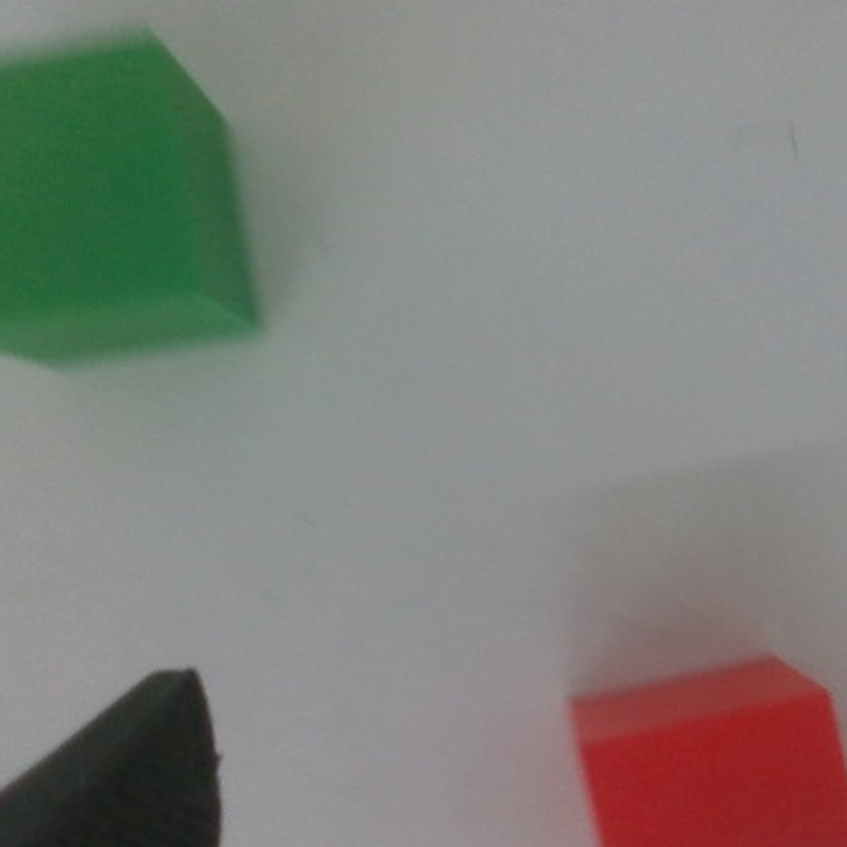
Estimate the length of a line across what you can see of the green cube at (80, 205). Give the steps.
Real size ≈ 6.2 cm
Edges: (54, 51), (106, 356)
Size in the image = √((106 - 54)² + (356 - 51)²) = 309 px
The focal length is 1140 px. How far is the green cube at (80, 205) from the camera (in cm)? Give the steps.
Depth = focal length × real size / size in the image = 1140 × 6.2 / 309 = 22.9 cm
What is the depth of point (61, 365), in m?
0.254
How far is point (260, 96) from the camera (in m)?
0.263
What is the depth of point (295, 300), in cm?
25.9
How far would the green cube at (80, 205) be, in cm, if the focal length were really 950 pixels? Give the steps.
Depth = focal length × real size / size in the image = 950 × 6.2 / 309 = 19.1 cm
